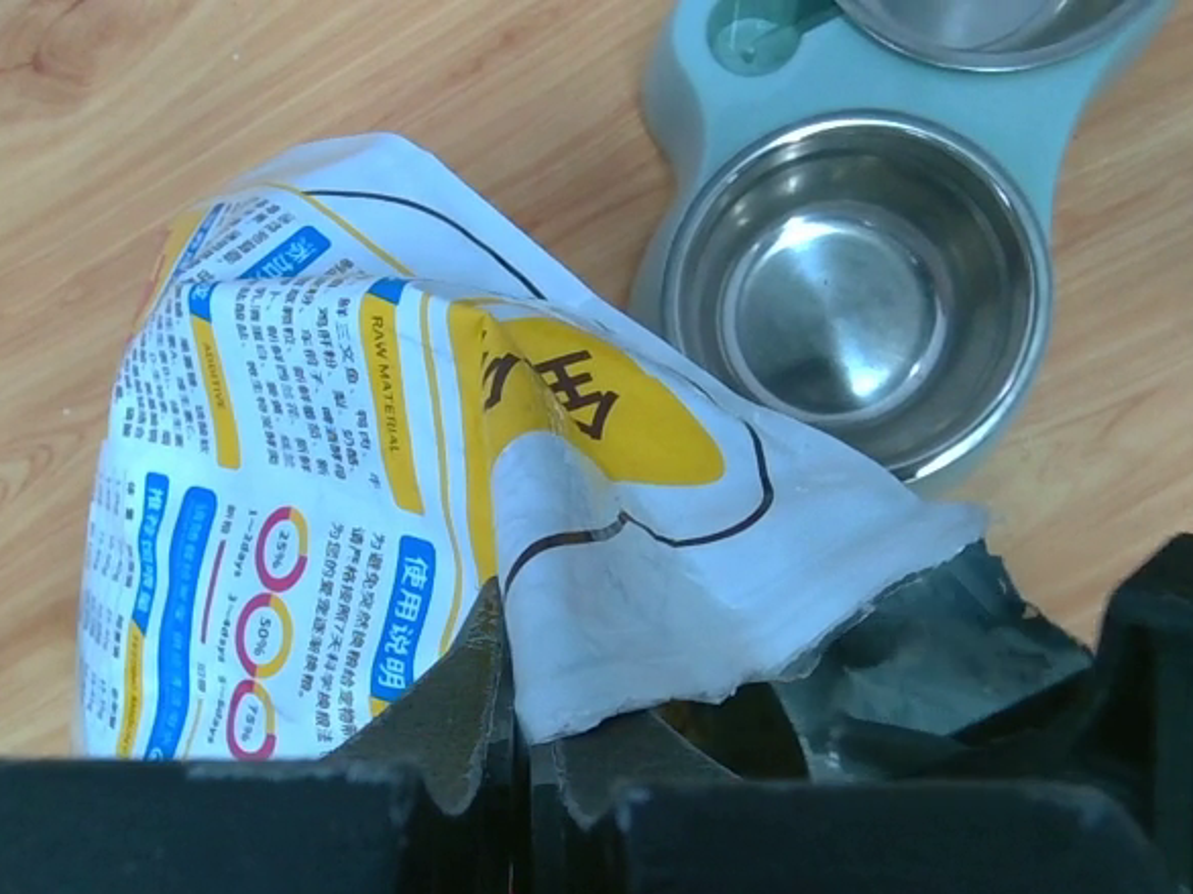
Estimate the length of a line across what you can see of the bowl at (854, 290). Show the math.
Real size ≈ 13.0 cm
Opposite edges: (704, 187), (1036, 364)
Apparent size = √((1036 − 704)² + (364 − 187)²) = 376 px
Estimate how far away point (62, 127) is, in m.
0.41
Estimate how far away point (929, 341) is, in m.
0.34
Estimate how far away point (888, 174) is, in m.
0.32
